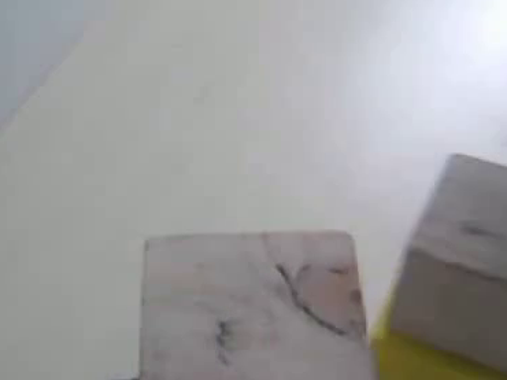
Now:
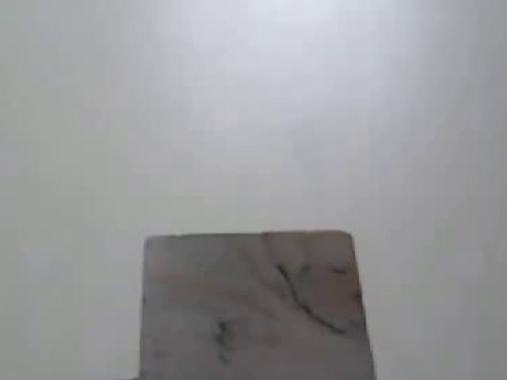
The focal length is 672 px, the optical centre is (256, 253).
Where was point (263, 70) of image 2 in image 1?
[487, 67]
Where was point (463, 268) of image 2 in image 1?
out of view
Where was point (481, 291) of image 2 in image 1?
out of view
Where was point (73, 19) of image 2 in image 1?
out of view
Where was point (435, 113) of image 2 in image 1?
out of view
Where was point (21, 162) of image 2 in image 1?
[254, 81]
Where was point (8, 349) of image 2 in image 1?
[207, 215]
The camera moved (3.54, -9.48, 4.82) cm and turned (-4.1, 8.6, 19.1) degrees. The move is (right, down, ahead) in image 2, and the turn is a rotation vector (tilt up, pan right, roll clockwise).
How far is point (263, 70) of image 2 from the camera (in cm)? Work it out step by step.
Match in image 1: (487, 67)
Lens distortion: small
Corrected for the turn = (487, 67) rotated by (4.1, -8.6, -19.1) degrees = (305, -27)
Disparity in y = -27 - 70 = -97 px
Pixels from centre = -27 - 253 = -280 px
Depth = (focal length × move down - pixels from centre × move ahead) / disparity = (672 × (-9.48) - (-280) × 4.82) / (-97) = (-6370.56 - (-1349.6)) / (-97) = -5020.96 / (-97) = 51.8 cm
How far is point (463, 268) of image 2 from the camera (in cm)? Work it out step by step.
Match in image 1: out of view, so can't triangulate
Depth ≈ 41.2 cm
